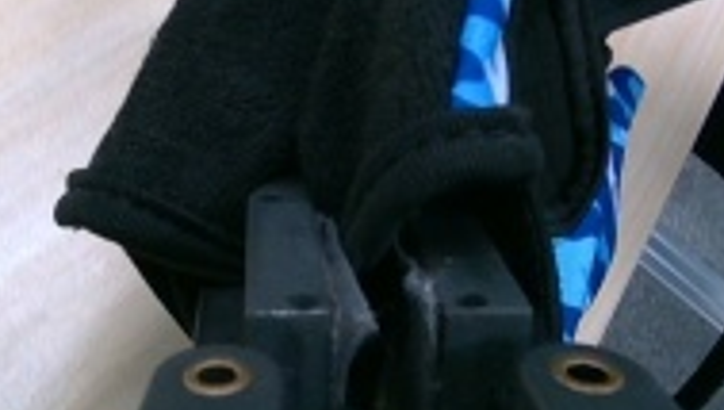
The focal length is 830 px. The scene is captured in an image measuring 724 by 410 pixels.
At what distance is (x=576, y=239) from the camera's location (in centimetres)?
12.6

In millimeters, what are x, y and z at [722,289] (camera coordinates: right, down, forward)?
(645, 151, 1572)

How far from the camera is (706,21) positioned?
0.354 m

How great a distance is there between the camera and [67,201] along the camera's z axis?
0.100m

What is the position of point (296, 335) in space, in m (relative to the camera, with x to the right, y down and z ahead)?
(-0.006, 0.011, 0.071)

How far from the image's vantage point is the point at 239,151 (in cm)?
9.8

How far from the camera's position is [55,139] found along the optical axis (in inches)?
7.06

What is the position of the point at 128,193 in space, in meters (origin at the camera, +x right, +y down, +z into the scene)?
(-0.027, -0.001, 0.093)

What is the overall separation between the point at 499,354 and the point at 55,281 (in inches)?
4.64

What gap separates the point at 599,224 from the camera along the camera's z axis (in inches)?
5.12

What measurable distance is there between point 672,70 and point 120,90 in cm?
21.3

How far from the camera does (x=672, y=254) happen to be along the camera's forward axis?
156.0cm

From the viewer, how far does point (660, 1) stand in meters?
0.152

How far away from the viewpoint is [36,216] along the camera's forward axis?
168mm

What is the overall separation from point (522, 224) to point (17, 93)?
13.6 cm

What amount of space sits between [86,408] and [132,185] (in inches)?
3.02

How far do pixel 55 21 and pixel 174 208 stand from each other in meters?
0.125

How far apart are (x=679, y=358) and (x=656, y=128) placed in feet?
4.067
